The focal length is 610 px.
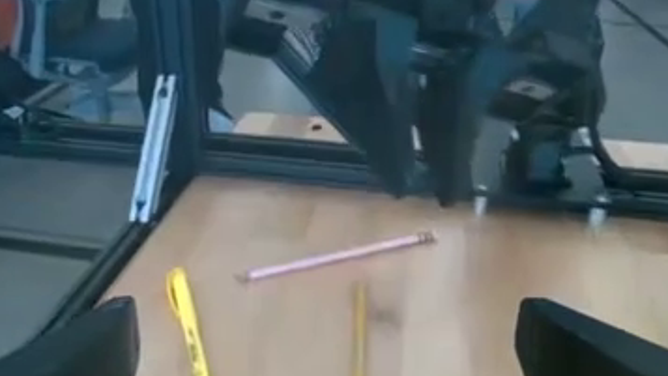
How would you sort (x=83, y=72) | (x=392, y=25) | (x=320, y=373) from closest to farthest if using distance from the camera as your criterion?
(x=392, y=25)
(x=320, y=373)
(x=83, y=72)

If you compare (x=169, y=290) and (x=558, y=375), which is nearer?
(x=558, y=375)

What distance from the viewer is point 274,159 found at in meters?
0.66

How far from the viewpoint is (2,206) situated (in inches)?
85.79

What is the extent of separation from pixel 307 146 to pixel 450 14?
0.37m

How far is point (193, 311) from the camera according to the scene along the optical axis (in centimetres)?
44.4

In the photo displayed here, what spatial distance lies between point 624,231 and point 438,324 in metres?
0.24

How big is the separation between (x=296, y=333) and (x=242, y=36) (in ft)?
0.76

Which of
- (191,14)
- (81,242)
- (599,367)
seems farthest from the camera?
(81,242)

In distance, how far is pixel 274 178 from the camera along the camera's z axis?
2.122 feet

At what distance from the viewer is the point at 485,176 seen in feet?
2.04

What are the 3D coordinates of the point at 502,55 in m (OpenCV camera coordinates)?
(0.083, -0.066, 0.318)

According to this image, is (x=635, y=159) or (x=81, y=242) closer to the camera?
(x=635, y=159)

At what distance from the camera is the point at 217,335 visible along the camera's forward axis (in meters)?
0.43

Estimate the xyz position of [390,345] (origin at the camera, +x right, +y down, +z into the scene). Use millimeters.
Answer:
(39, 112, 432)

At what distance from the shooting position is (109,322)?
90mm

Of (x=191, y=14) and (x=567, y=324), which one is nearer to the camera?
(x=567, y=324)

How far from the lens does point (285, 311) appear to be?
1.506ft

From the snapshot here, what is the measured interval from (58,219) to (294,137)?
66.39 inches

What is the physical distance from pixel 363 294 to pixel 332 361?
80 mm

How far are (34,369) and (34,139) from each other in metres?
0.68

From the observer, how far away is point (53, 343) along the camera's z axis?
0.08 m

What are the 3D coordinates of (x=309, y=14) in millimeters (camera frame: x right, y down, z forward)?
(-12, -79, 283)
